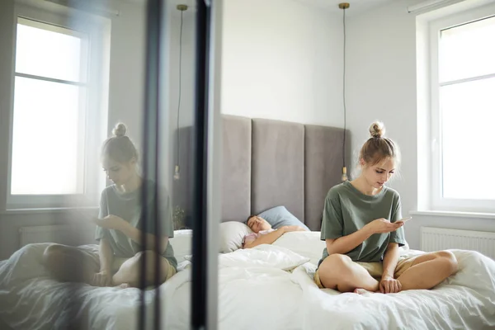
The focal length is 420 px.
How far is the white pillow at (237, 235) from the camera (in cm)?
256.2
